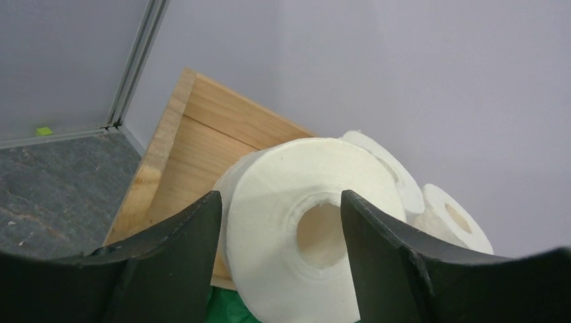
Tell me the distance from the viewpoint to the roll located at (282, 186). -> About 15.1 centimeters.
